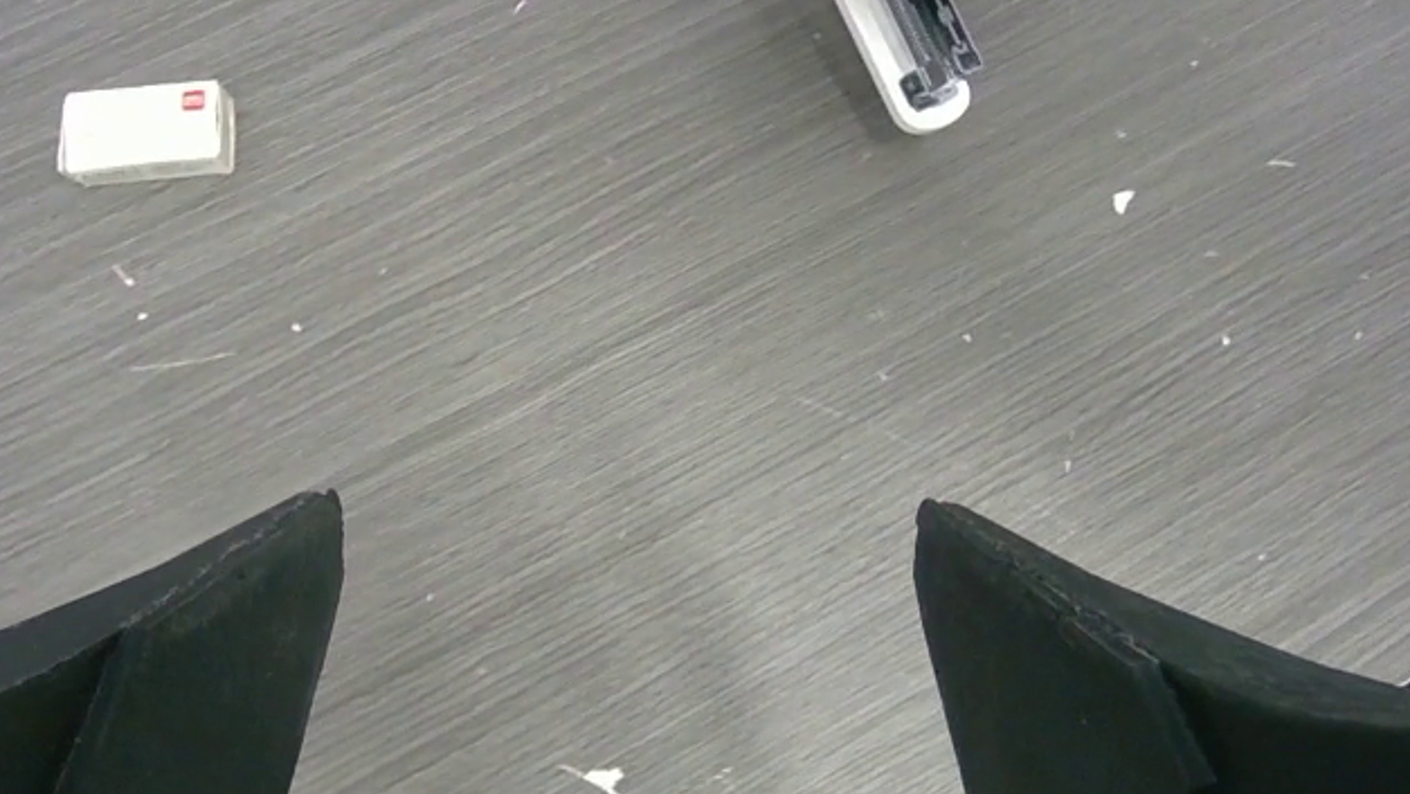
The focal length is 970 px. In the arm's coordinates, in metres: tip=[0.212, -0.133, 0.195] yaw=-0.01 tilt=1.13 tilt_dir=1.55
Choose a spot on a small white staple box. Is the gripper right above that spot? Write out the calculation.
Small white staple box: pixel (142, 133)
Spot straight below the gripper: (626, 590)
Offset right in the picture ≈ -0.173 m
Offset up in the picture ≈ 0.157 m
Picture right, in the arm's axes = (cos(yaw), sin(yaw)) = (cos(-0.01), sin(-0.01)) = (1.000, -0.010)
Picture up, in the arm's axes = (-sin(yaw), cos(yaw)) = (0.010, 1.000)
Move = offset right × picture right + offset up × picture up = -0.173 × (1.000, -0.010) + 0.157 × (0.010, 1.000) = (-0.171, 0.159) m
Goal = tip + move = (0.212, -0.133) + (-0.171, 0.159) = (0.041, 0.026) m
Length of the move = √((-0.171)² + 0.159²) = 0.233 m
Lined up (within 0.02 m)? 0.233 ≥ 0.02, so no
